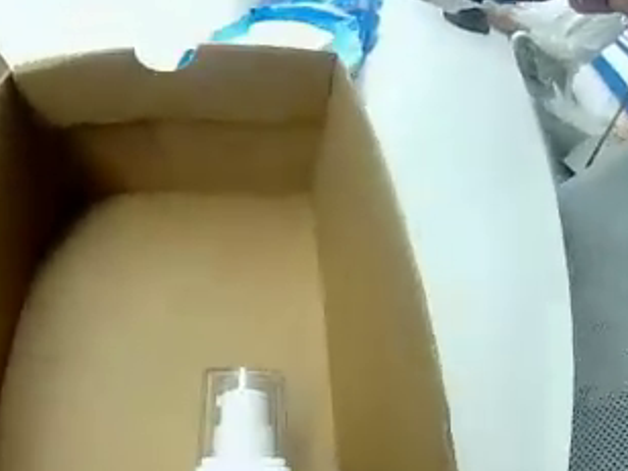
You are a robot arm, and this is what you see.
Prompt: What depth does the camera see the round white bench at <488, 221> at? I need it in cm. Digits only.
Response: 27.7

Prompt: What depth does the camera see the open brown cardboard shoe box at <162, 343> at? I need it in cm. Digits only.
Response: 17.5

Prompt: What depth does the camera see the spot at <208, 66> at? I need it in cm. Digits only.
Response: 18.0

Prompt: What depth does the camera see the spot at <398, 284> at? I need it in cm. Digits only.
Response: 11.7

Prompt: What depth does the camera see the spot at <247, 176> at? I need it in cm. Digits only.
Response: 23.0

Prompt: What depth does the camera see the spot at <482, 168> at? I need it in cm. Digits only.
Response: 31.9

